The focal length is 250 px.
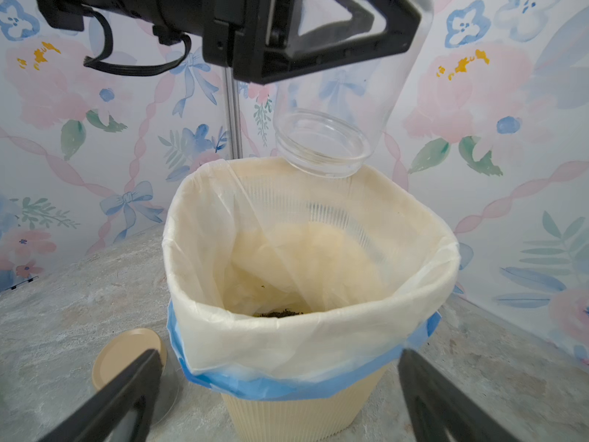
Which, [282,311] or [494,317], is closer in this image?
[282,311]

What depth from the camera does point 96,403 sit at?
66mm

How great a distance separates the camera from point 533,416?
0.390m

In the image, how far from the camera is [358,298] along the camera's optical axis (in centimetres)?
37.6

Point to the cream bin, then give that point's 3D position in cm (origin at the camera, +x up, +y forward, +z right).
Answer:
[290, 413], at (-18.2, 25.1, -0.5)

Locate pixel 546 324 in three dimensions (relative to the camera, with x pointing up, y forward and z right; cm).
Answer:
(-18.5, 49.9, 48.3)

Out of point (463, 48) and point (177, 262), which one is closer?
point (177, 262)

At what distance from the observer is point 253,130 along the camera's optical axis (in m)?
0.850

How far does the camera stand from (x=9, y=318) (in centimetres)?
45.9

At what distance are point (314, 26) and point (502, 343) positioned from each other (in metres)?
0.612

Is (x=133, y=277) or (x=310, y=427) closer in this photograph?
(x=310, y=427)

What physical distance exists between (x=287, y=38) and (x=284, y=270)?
0.347m

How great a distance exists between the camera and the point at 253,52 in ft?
0.377

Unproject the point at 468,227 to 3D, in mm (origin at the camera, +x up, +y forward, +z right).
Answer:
(-12, 529, 358)

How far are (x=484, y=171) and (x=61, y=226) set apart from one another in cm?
95.8

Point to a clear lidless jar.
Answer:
(331,126)

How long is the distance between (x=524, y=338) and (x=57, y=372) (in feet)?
2.778

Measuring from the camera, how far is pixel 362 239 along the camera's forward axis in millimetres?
361

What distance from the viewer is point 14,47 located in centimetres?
43.8

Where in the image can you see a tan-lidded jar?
(128, 356)
